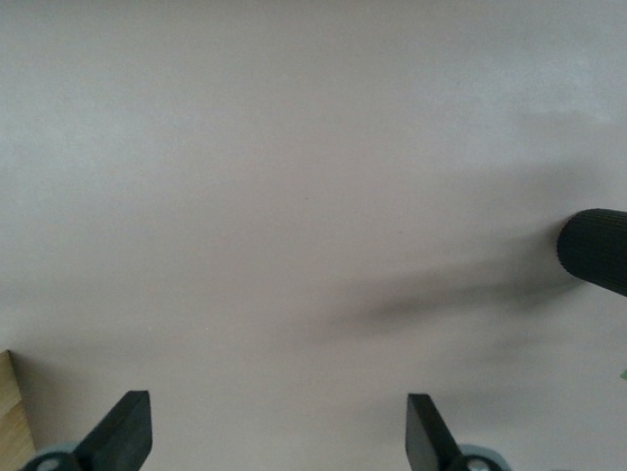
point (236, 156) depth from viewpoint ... 544mm
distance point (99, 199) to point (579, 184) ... 617mm
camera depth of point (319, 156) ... 548mm
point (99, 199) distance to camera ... 546mm
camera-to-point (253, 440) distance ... 610mm
